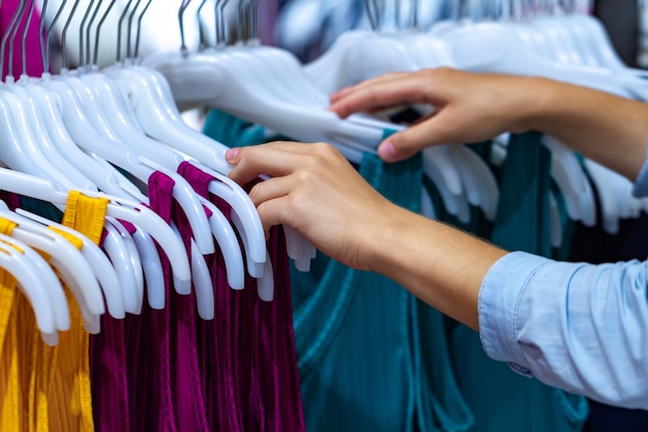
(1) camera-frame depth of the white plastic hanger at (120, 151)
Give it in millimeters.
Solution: Around 1142mm.
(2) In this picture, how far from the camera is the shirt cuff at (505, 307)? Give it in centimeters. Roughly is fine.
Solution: I'd estimate 109cm.
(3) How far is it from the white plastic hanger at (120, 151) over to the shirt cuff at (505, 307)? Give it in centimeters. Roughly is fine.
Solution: Best guess: 37cm.
